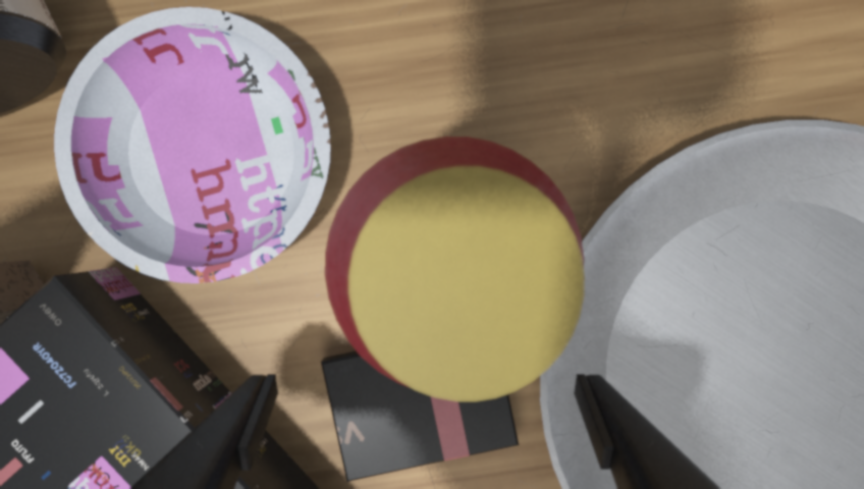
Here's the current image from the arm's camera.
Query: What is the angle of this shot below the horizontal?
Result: around 88 degrees
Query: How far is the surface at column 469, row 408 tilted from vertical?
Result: around 90 degrees
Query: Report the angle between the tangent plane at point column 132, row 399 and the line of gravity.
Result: around 90 degrees
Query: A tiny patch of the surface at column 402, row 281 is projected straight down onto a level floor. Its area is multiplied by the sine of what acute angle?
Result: around 90 degrees
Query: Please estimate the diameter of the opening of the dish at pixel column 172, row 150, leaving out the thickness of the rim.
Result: around 0.065 m
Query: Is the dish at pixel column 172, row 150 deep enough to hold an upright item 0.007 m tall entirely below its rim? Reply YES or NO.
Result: YES
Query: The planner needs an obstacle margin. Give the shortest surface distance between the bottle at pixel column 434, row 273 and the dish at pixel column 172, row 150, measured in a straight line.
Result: around 0.013 m
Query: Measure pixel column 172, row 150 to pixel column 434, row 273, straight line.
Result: around 0.123 m
